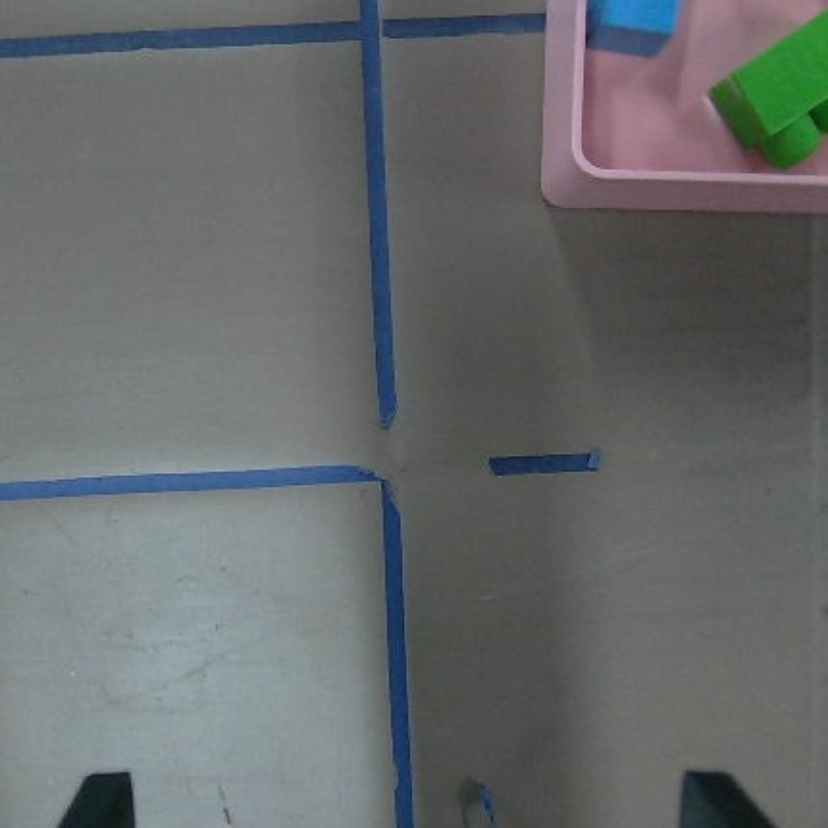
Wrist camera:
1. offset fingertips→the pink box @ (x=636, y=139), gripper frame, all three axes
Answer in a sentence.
The fingertips need to go 14.6 centimeters right, 19.9 centimeters up and 34.3 centimeters forward.
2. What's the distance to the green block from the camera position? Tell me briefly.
Maybe 44.9 centimeters.
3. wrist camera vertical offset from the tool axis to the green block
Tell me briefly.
Looks like 21.5 centimeters up.
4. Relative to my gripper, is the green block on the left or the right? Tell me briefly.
Going by the photo, right.
